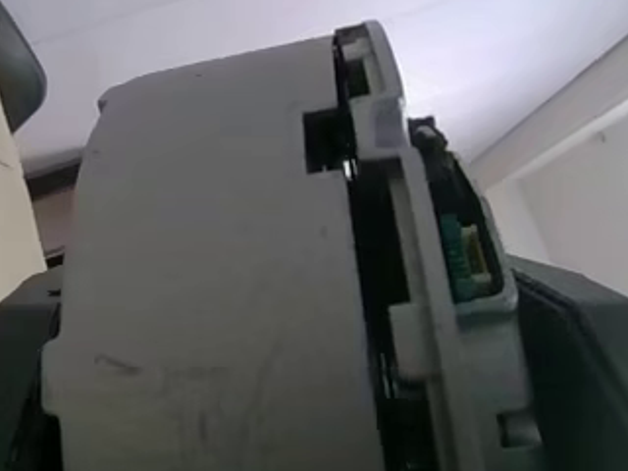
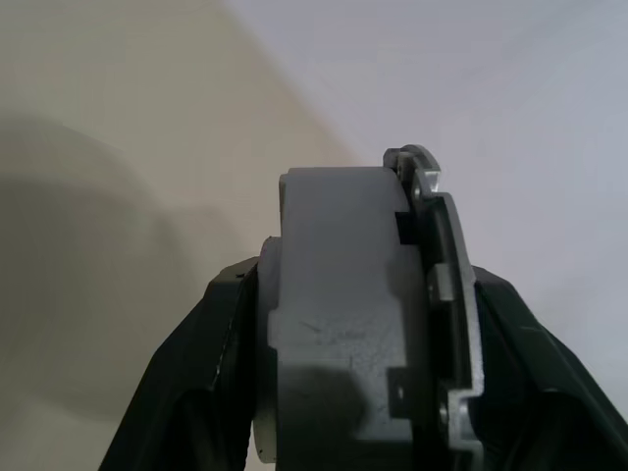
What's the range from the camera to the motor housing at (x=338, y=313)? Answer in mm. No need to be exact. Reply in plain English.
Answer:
About 65 millimetres.
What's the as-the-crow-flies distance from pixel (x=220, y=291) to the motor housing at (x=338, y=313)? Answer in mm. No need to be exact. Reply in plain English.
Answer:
Straight line: 24 millimetres.
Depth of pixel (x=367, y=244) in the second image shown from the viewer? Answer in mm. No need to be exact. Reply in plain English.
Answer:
Pixel (x=367, y=244) in the second image shown sits about 73 millimetres away.
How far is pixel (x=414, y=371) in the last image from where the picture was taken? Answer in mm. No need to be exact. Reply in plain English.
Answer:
About 62 millimetres from the camera.
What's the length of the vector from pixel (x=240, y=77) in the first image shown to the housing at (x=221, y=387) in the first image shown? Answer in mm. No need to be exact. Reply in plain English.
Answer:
Just about 38 millimetres.
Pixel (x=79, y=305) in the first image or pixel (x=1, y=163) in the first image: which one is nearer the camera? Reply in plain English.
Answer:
Pretty sure it's pixel (x=79, y=305) in the first image.
